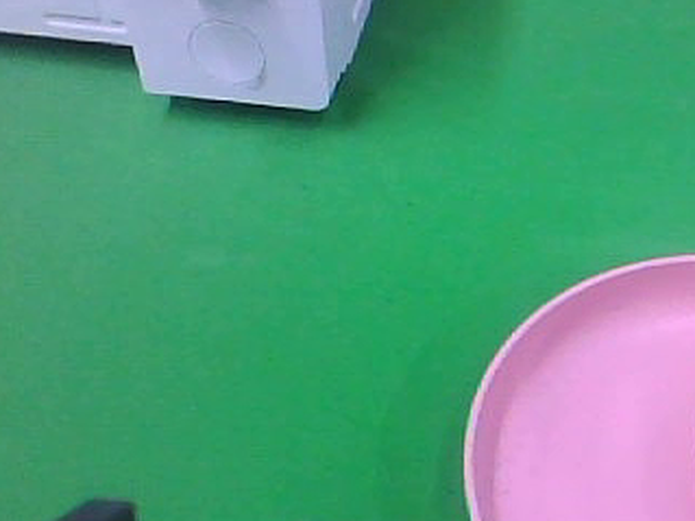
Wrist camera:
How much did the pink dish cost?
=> Can't tell from a photo.
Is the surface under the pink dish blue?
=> No, the surface is green.
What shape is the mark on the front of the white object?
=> The mark on the front of the white object is a circle.
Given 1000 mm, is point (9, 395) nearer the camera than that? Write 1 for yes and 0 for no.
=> 1
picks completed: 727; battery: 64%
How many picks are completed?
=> 727 picks have been completed.
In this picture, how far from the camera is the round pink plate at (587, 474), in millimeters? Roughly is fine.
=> Roughly 393 mm.
